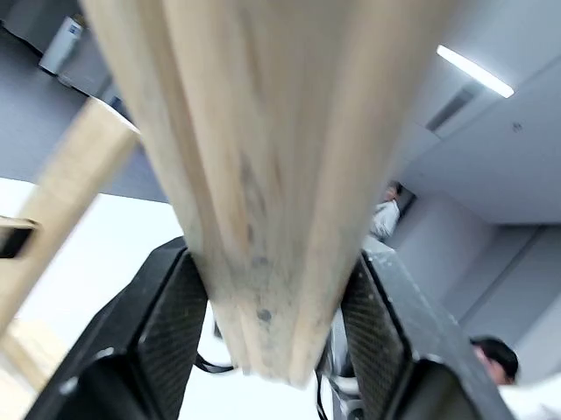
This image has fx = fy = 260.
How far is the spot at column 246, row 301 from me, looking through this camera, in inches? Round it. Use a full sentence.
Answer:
The spot at column 246, row 301 is at a depth of 3 inches.
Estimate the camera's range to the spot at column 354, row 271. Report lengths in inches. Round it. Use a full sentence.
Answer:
The distance from the camera to the spot at column 354, row 271 is 3 inches.
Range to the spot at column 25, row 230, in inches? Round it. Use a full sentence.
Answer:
From the look of it, the spot at column 25, row 230 is 7 inches from the camera.
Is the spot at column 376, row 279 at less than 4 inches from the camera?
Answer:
yep
